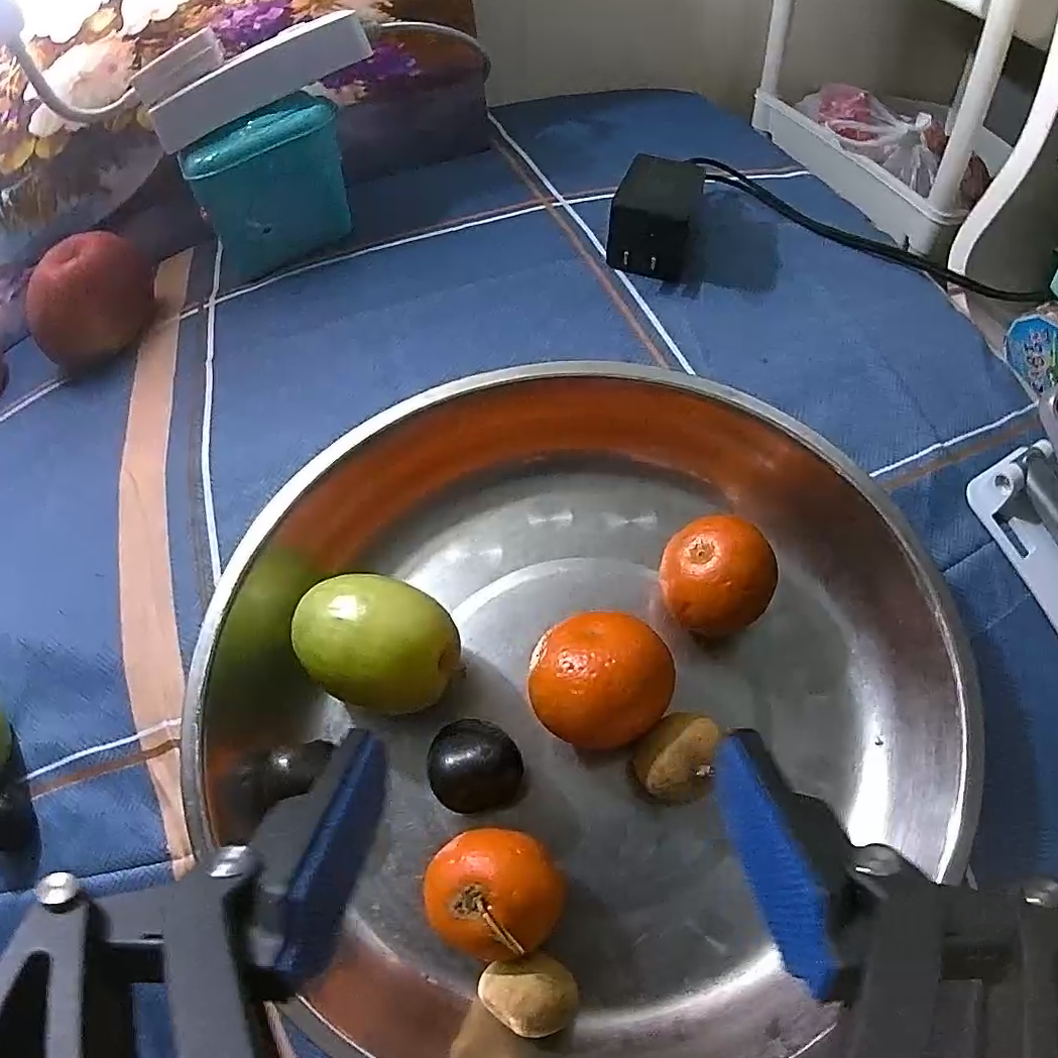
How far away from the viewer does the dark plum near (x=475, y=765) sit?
0.159 meters
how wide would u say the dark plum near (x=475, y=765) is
0.027 meters
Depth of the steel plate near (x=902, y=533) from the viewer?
0.173 meters
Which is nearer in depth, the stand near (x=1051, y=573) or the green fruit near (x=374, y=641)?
the green fruit
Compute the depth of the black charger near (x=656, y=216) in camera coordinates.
0.238 meters
